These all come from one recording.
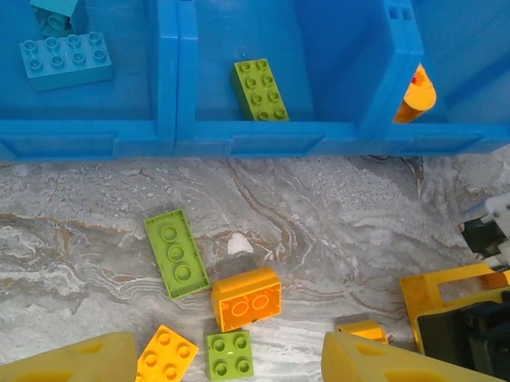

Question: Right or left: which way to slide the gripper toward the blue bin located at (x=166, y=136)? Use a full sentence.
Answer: From the hand's current position, the blue bin located at (x=166, y=136) is to the left.

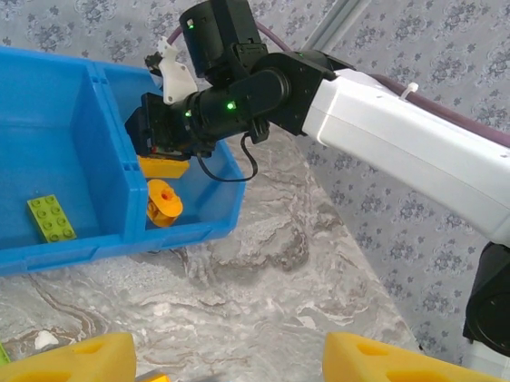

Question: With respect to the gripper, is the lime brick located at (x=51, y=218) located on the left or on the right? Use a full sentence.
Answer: With respect to the fingers, the lime brick located at (x=51, y=218) is located on the left.

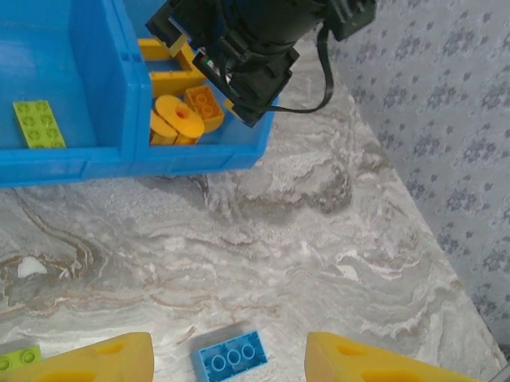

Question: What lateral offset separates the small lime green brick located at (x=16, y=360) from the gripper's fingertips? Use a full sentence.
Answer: Taken left-right from the claw, the small lime green brick located at (x=16, y=360) is located 0.150 m to the left.

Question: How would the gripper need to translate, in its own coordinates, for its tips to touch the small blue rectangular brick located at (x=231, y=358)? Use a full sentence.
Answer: The three-part move needed to put the fingertips on the small blue rectangular brick located at (x=231, y=358) is 0.003 m to the right, 0.183 m down and 0.169 m forward.

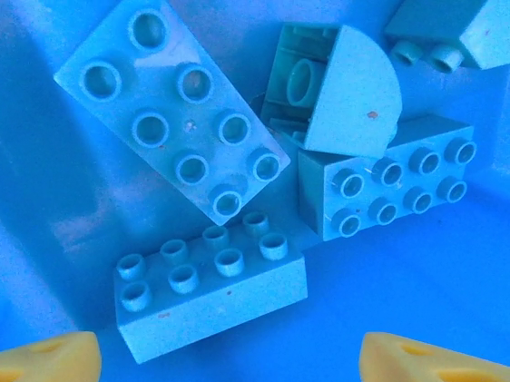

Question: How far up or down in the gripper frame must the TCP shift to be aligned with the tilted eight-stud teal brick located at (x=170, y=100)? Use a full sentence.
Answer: In the tool frame, the up-or-down offset from the tool line to the tilted eight-stud teal brick located at (x=170, y=100) is 0.060 m up.

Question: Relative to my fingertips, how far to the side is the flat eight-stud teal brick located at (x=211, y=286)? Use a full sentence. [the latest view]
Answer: Measured left/right from the fingertips, the flat eight-stud teal brick located at (x=211, y=286) sits 0.006 m to the left.

